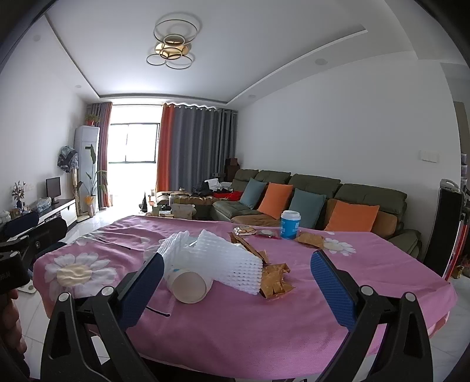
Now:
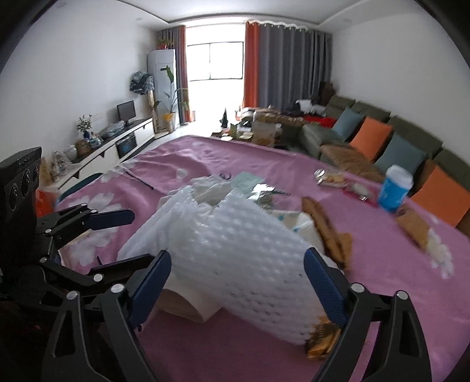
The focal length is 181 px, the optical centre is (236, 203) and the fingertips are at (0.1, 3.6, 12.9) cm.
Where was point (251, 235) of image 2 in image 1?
[217, 246]
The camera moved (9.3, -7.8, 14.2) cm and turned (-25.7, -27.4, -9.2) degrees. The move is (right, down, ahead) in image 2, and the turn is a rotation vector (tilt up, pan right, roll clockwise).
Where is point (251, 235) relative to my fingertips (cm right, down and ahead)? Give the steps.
Match in image 1: (217, 246)
Lens distortion: small
Corrected for the turn = (217, 246) rotated by (25.7, 27.4, 9.2) degrees = (308, 166)
Shift in y = 166 − 235 = -69 px
Pixels from centre = 166 − 203 = -37 px
Depth = (focal length × move down − pixels from centre × move ahead) ÷ shift = (181 × (-7.8) − (-37) × 14.2) ÷ (-69) = (-1411.8 − (-525.4)) ÷ (-69) = -886.4 ÷ (-69) = 12.8 cm
Right of the camera = (x − centre x) × depth ÷ focal length = (251 − 236) × 12.8 ÷ 181 = 1.1 cm
Down from the camera = (y − centre y) × depth ÷ focal length = (235 − 203) × 12.8 ÷ 181 = 2.3 cm
From the fingertips = (right, down, depth) − fingertips = (1.1, 2.3, 12.8) − (0.1, 3.6, 12.9) = (1.0, -1.3, -0.1) cm
Would closing now pinch that exact spot? maybe
